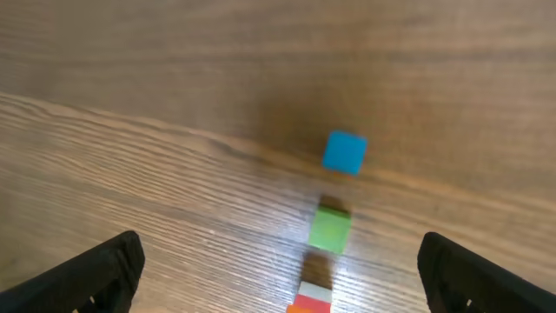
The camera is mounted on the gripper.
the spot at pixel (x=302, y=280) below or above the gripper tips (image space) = Below.
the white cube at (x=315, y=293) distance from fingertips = 13.9 centimetres.
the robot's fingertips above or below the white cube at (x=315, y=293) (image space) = Above.
